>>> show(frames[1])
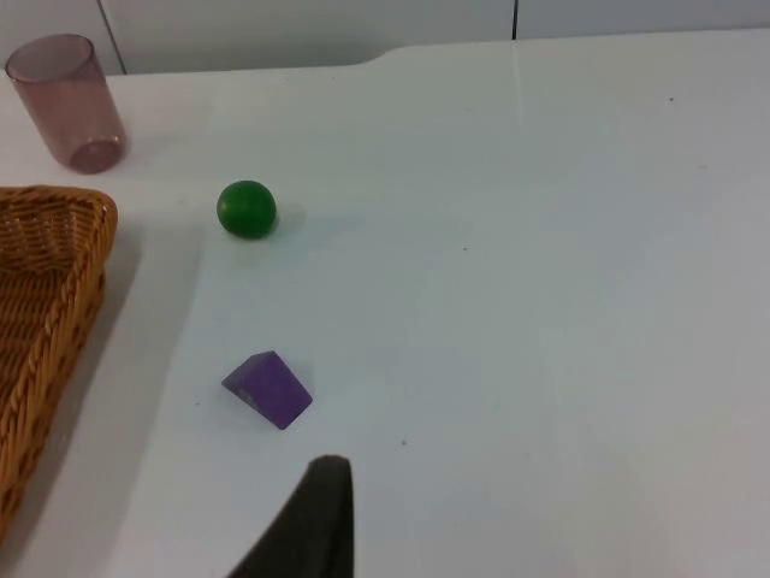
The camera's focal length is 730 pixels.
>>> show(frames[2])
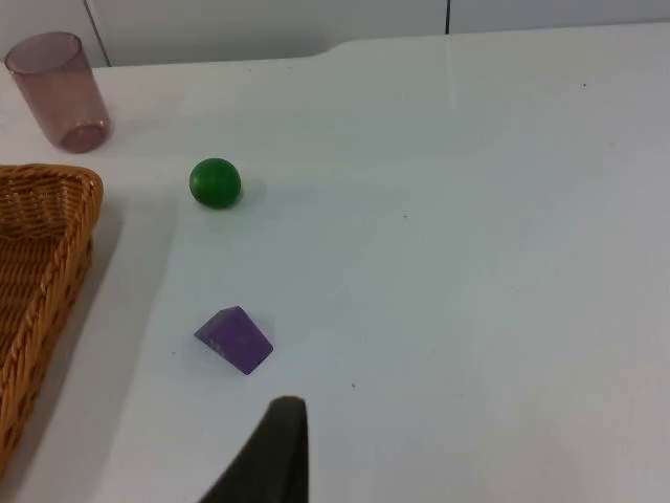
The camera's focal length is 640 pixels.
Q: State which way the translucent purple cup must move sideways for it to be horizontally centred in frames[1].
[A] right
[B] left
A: A
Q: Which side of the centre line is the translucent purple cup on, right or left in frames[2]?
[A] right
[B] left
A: B
